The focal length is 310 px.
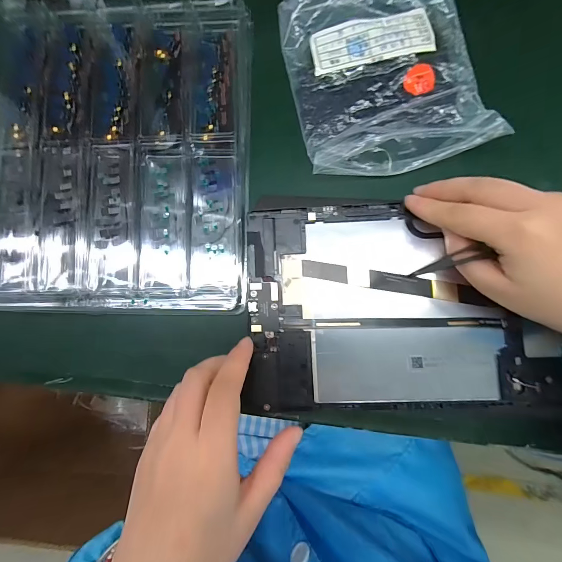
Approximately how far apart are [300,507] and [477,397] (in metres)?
0.197

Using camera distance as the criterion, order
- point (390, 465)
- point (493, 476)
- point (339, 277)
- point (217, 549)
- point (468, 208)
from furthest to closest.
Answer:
point (493, 476), point (390, 465), point (339, 277), point (468, 208), point (217, 549)

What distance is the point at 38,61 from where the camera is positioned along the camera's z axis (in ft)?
0.794

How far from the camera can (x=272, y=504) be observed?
0.301 meters

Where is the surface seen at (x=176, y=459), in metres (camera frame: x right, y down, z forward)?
(-0.056, 0.094, 0.155)

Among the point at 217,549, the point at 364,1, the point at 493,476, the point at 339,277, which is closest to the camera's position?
the point at 217,549

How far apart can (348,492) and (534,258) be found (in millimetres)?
323

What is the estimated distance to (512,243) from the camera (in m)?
0.180

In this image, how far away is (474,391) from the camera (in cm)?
22.5

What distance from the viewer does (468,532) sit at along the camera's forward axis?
37.3cm

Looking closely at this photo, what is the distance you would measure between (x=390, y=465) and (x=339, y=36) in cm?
44.4

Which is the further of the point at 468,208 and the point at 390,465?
the point at 390,465

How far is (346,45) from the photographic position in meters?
0.255

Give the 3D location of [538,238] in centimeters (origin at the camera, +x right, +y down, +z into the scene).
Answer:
(13.4, -2.2, 17.4)

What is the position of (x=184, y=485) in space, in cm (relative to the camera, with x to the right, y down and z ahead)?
(-4.9, 10.2, 14.8)

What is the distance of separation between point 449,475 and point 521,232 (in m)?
0.341

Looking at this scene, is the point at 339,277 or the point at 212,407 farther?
the point at 339,277

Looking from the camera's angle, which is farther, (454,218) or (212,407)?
(454,218)

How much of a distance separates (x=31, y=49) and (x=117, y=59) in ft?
0.238

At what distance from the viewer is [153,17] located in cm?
25.0

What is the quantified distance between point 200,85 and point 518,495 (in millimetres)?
1190

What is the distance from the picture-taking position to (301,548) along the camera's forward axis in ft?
0.838

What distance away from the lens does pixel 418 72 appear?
25.9cm
